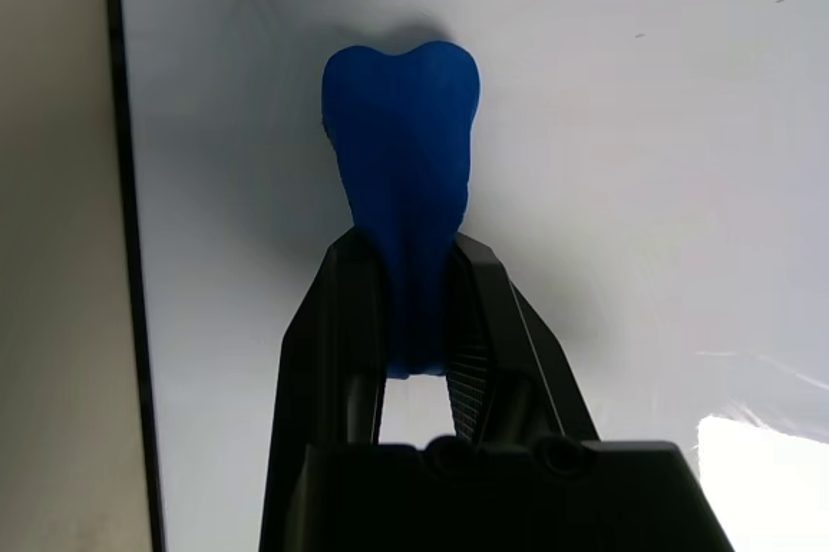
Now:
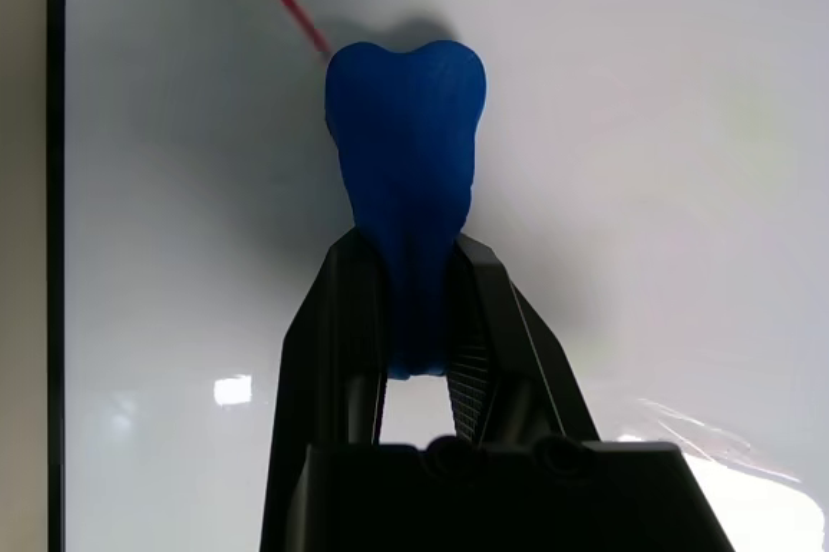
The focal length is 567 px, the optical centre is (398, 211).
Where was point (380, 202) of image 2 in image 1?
moved
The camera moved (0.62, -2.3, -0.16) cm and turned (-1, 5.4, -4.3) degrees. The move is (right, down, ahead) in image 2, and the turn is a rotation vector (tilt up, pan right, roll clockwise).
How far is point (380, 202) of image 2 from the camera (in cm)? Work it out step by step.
Match in image 1: it moved, so can't triangulate
Depth ≈ 11.8 cm
